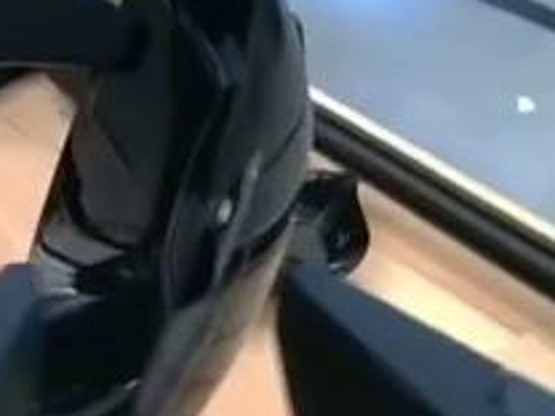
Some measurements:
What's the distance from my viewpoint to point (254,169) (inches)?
The depth is 5.3 inches.
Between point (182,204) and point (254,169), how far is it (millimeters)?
Roughly 12 millimeters in a straight line.
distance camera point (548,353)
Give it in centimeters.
The depth is 46.1 centimeters.
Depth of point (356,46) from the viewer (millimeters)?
Depth: 2057 millimeters.
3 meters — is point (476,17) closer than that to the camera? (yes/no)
Yes.
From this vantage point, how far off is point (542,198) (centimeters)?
About 172.7 centimeters.
